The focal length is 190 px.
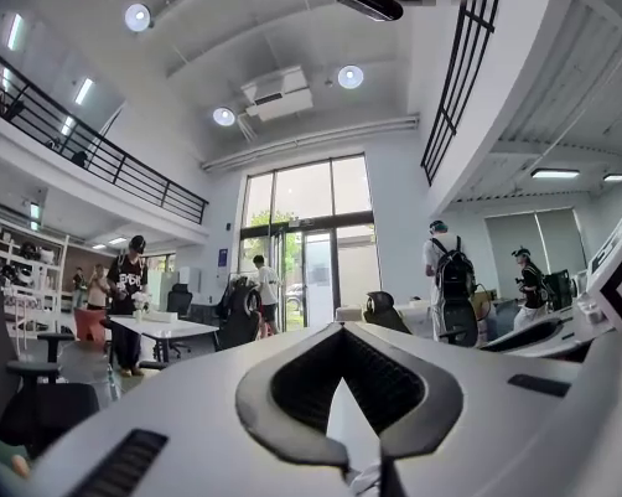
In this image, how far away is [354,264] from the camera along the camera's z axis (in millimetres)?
4199

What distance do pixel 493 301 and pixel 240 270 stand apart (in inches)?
231.77

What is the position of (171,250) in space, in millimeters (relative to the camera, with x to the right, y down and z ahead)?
(-4701, 163, 5727)

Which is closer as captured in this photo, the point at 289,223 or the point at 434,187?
the point at 434,187

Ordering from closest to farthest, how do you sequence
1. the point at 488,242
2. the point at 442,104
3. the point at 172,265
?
1. the point at 442,104
2. the point at 488,242
3. the point at 172,265

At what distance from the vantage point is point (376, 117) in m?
4.068

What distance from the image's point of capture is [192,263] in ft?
17.440

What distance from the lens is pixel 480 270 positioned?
119.91 inches

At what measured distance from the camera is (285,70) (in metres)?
3.013

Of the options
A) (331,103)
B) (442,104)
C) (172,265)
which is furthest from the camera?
(172,265)

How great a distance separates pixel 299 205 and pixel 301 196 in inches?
9.99

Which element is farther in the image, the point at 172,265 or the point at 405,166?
the point at 172,265

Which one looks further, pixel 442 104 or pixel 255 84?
pixel 255 84

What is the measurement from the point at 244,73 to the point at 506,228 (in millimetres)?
7434

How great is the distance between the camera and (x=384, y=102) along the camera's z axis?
4.049 meters

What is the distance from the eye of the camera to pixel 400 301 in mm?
3575

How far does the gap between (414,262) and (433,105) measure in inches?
128.97

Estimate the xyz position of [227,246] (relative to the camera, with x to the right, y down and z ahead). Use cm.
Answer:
(-228.2, -4.3, 500.0)

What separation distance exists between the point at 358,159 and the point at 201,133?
5009 mm

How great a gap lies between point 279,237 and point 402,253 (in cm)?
301.7

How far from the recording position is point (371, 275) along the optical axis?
13.282 feet

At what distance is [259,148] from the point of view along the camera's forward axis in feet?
15.654

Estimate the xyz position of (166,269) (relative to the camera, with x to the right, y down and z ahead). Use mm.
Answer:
(-4987, 801, 5813)
